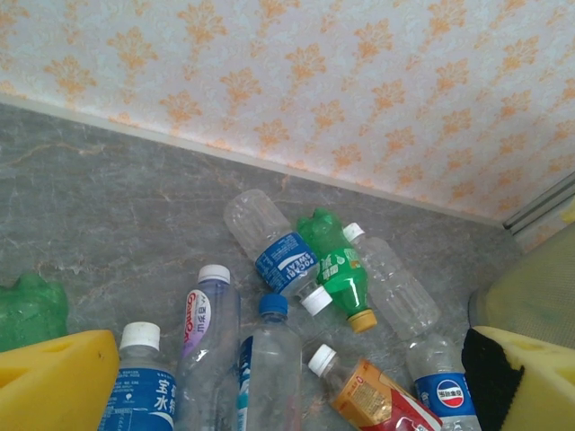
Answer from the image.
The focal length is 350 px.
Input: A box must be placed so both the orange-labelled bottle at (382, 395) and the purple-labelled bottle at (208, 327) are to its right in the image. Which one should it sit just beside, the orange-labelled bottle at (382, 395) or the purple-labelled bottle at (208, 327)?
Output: The purple-labelled bottle
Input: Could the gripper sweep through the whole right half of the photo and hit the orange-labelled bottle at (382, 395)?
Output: Yes
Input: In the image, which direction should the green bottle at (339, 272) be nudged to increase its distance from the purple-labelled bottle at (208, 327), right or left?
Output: Right
